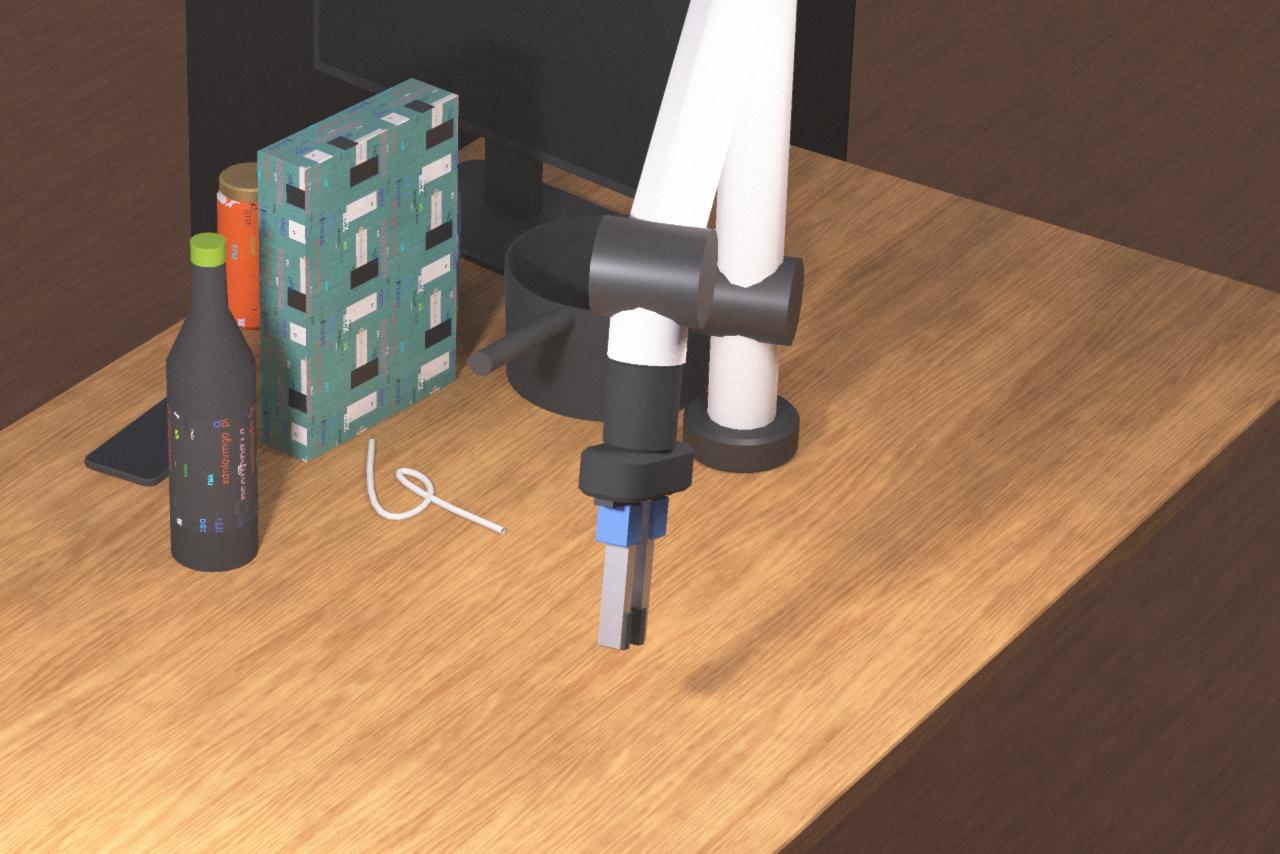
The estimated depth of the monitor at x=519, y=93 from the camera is 4.24 meters.
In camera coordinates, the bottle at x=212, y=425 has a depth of 3.67 meters.
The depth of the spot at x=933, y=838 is 4.84 meters.
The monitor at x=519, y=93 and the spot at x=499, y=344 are 0.49 meters apart.
